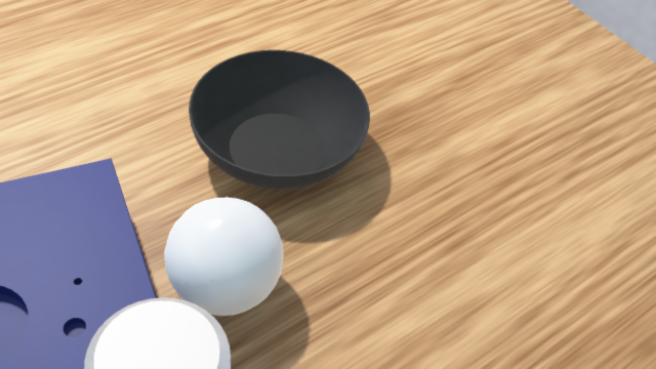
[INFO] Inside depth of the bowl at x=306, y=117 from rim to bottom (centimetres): 3.8
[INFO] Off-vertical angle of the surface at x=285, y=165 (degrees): 90
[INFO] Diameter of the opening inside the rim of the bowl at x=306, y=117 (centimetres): 11.8
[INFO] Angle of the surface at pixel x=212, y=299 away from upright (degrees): 9
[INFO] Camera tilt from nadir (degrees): 41
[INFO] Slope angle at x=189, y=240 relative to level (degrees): 37
